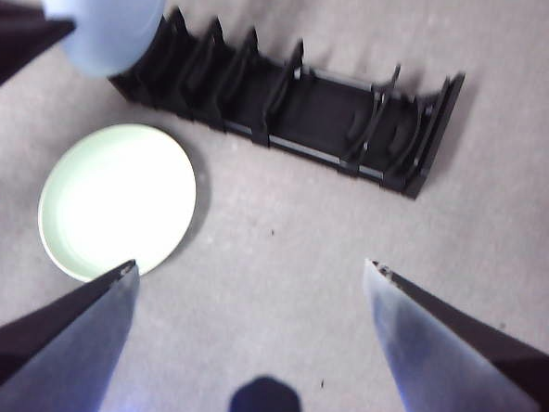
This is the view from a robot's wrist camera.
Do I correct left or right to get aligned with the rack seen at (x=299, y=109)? Right
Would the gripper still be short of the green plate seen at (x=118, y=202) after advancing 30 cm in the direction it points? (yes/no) Yes
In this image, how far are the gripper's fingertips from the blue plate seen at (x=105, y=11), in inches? 12.1 in
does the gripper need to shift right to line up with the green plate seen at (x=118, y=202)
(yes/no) No
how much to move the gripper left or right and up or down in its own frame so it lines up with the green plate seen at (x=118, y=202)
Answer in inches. Left: 7.0 in and down: 5.3 in
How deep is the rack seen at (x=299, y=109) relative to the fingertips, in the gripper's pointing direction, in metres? 0.407 m
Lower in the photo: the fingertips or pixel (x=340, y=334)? Pixel (x=340, y=334)
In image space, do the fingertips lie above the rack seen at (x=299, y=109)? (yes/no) No
